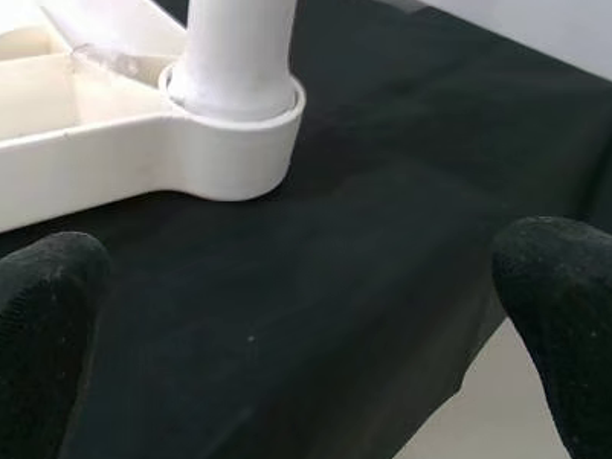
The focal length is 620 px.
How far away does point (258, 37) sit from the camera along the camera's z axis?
24.7 centimetres

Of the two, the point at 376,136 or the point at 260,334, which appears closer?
the point at 260,334

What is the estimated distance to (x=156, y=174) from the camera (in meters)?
0.26

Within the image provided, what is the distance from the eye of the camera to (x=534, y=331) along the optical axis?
93mm

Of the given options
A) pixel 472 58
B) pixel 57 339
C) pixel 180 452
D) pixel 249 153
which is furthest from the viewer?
pixel 472 58

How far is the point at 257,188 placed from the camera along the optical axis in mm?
277

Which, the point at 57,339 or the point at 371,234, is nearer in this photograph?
the point at 57,339

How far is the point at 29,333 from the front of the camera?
2.84 inches

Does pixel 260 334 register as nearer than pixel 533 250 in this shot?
No

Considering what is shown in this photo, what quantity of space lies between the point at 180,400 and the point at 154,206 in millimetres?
92

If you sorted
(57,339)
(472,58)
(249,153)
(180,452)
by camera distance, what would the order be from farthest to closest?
(472,58) > (249,153) > (180,452) > (57,339)

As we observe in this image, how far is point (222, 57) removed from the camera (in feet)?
0.81

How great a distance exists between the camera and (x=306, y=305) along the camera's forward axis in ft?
0.80

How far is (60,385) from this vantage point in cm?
7.9

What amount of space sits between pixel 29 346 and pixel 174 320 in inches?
6.04

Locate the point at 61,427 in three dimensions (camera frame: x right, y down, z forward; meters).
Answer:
(-0.032, 0.026, 0.081)

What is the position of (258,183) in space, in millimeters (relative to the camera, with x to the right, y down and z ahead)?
(-21, -21, 276)

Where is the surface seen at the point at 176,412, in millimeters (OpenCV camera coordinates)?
(-41, 57, 197)

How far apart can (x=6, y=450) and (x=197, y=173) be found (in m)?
0.20

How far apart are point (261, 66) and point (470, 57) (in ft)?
0.83

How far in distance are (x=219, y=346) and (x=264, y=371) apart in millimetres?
18

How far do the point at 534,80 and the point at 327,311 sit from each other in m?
0.28

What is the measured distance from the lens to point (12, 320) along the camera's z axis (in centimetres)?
7.0
